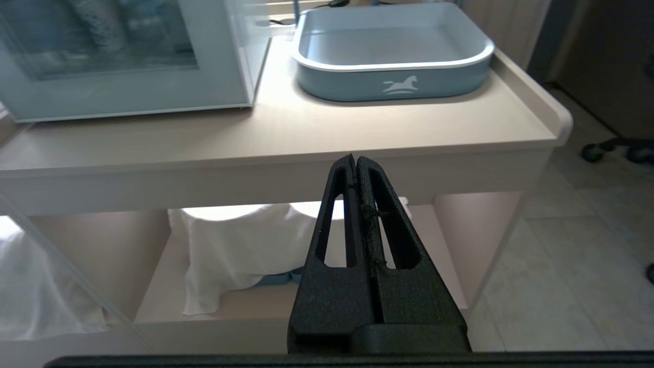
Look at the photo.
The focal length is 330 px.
- ok so the point at [550, 272] and the point at [127, 23], which one is further away from the camera in this shot
- The point at [550, 272]
- ok so the point at [494, 208] and the point at [527, 341], which one is further away from the camera in this shot
- The point at [527, 341]
- ok so the point at [514, 105] and the point at [557, 83], which one is further away from the camera in this shot
- The point at [557, 83]
- how far away is the point at [308, 192] from the camera in this shot
- ~501 millimetres
- Estimate how far the point at [127, 23] lies from the point at [308, 192] in the physical scene.
- ~335 millimetres
- What's the distance between the point at [550, 272] and the point at [557, 83]?
- ~1533 millimetres
